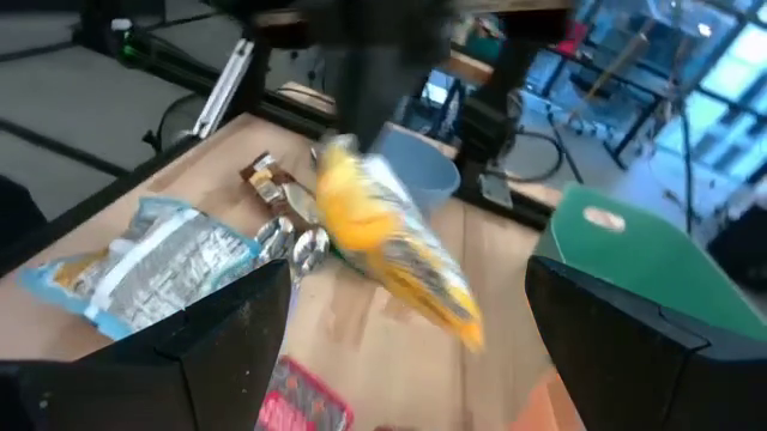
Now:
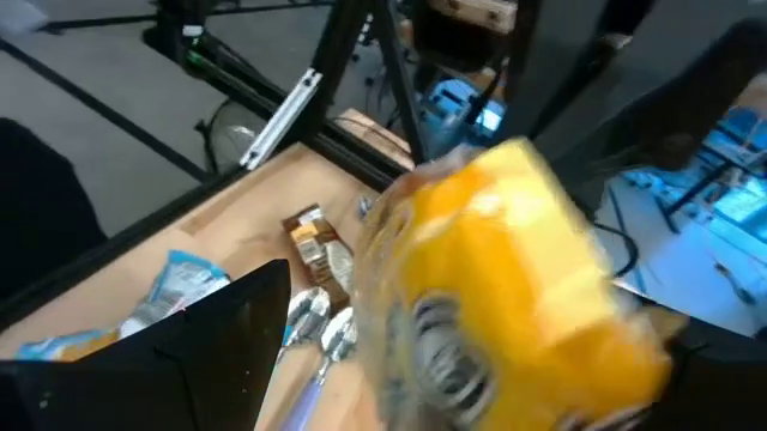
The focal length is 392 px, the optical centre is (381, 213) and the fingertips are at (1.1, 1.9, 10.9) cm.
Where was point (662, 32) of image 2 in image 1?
out of view
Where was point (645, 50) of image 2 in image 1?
out of view
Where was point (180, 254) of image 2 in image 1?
[151, 200]
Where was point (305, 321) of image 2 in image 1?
[274, 238]
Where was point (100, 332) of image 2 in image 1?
[91, 251]
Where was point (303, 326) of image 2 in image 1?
[274, 242]
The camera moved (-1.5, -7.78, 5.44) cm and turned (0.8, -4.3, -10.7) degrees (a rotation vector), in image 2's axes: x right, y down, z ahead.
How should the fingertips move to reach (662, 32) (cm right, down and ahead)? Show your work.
Same point in image 1: out of view, so can't triangulate
Estimated depth ≈ 10.2 cm
Right of the camera = (x - centre x) * depth / focal length = (662 - 381) * 10.2 / 392 = 7.3 cm
Down from the camera = (y - centre y) * depth / focal length = (32 - 213) * 10.2 / 392 = -4.7 cm
Offset = (right, down, depth) - fingertips = (7.3, -4.7, 10.2) - (1.1, 1.9, 10.9) = (6.2, -6.6, -0.7) cm
Would the fingertips close on that exact spot? no
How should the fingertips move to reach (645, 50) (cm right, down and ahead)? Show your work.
Same point in image 1: out of view, so can't triangulate
Estimated depth ≈ 10.4 cm
Right of the camera = (x - centre x) * depth / focal length = (645 - 381) * 10.4 / 392 = 7.0 cm
Down from the camera = (y - centre y) * depth / focal length = (50 - 213) * 10.4 / 392 = -4.3 cm
Offset = (right, down, depth) - fingertips = (7.0, -4.3, 10.4) - (1.1, 1.9, 10.9) = (5.9, -6.2, -0.5) cm
Would the fingertips close on that exact spot? no
